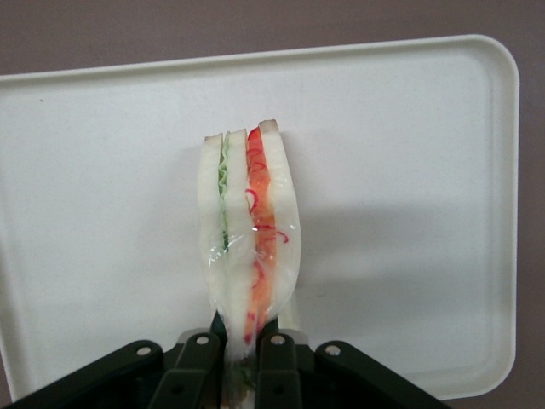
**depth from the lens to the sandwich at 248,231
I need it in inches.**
5.9 inches

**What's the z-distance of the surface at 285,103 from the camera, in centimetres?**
22.7 centimetres

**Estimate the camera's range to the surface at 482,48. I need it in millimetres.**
225 millimetres

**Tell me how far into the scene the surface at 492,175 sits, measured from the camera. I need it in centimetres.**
23.9 centimetres

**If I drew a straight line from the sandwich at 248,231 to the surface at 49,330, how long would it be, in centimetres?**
19.9 centimetres

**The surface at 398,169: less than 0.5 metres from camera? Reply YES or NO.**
YES

